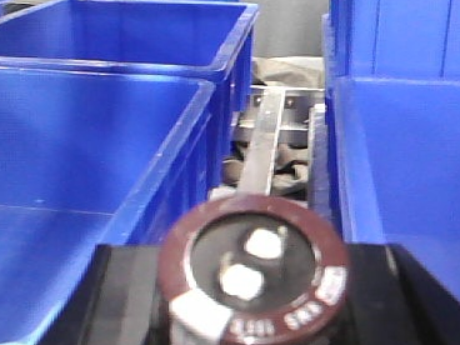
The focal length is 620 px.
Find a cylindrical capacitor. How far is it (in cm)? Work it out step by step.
Location: (251, 265)
Endpoints: (169, 318), (338, 318)
Size in pixels = 338 - 169 = 169 px
Actual size ≈ 2.3 cm
Depth = focal length · actual size / size in pixels = 620 · 2.3 / 169 = 8.4 cm
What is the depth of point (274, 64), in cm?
134.5
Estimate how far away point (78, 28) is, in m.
0.991
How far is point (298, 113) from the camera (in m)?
1.027
